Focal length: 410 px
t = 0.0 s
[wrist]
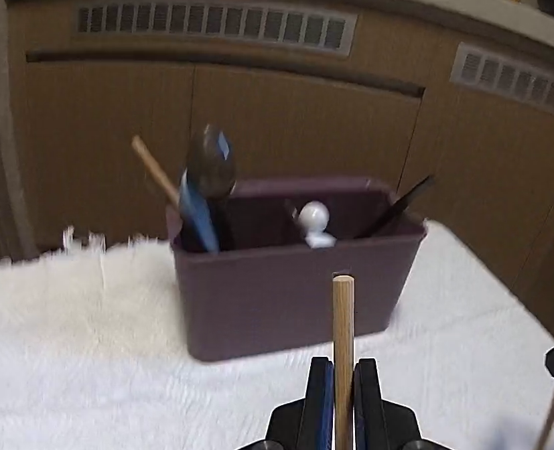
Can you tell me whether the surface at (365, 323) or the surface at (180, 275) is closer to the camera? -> the surface at (180, 275)
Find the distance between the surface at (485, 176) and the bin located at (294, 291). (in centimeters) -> 66.9 centimetres
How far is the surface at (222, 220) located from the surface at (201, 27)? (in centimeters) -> 57.7 centimetres
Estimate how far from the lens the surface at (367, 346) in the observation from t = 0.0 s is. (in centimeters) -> 33.3 centimetres
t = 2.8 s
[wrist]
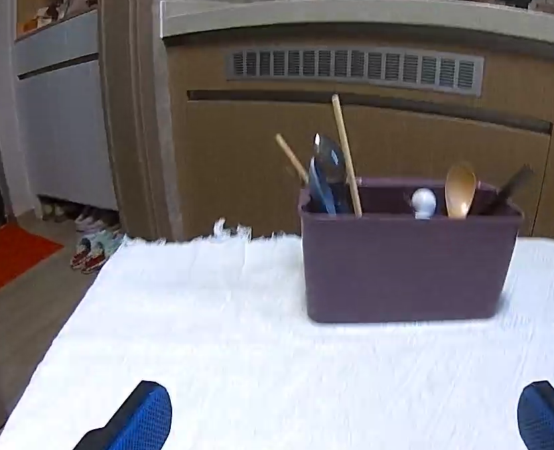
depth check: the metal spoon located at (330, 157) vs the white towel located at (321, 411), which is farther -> the metal spoon
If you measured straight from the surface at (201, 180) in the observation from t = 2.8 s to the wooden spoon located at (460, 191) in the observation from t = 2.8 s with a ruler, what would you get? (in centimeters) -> 89.4 centimetres
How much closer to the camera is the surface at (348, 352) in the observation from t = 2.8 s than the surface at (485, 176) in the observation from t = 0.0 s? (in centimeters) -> 46.7 centimetres
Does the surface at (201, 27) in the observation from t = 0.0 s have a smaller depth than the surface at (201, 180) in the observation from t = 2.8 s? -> yes
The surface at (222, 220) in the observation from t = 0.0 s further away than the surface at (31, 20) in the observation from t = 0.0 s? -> no
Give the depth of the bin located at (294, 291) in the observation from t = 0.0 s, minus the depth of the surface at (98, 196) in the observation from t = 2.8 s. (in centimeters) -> -143.3 centimetres
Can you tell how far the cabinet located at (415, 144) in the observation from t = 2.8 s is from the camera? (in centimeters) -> 81.8 centimetres
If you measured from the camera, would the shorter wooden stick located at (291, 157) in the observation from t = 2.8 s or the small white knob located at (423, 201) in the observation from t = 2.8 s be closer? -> the small white knob
